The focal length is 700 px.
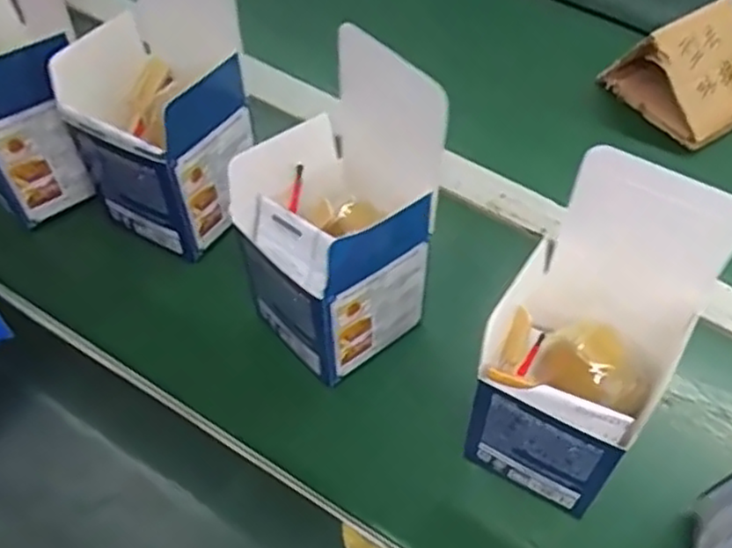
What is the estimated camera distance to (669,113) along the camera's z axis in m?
0.58

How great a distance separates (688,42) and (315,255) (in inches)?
14.93

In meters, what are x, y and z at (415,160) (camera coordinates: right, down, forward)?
(0.029, -0.060, 0.384)

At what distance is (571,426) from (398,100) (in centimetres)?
18.9

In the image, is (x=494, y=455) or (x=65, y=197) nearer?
(x=494, y=455)

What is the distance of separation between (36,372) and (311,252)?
179 mm

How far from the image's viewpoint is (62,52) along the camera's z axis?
1.520 feet

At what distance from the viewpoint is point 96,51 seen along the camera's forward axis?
0.48 meters

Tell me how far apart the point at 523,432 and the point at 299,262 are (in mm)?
162

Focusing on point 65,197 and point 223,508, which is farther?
point 65,197

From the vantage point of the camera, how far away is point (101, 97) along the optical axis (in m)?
0.52

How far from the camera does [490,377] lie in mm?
345

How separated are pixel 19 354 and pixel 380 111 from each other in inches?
10.11

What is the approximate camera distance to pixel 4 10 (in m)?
0.55

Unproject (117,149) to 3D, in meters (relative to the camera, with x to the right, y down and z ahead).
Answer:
(-0.153, -0.076, 0.472)

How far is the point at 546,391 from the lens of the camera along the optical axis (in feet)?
1.11

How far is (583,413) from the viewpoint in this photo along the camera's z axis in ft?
1.09

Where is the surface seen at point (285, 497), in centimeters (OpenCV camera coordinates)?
(-4.7, 13.5, 41.9)

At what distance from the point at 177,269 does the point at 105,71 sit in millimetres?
138

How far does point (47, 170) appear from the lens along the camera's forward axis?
20.24 inches
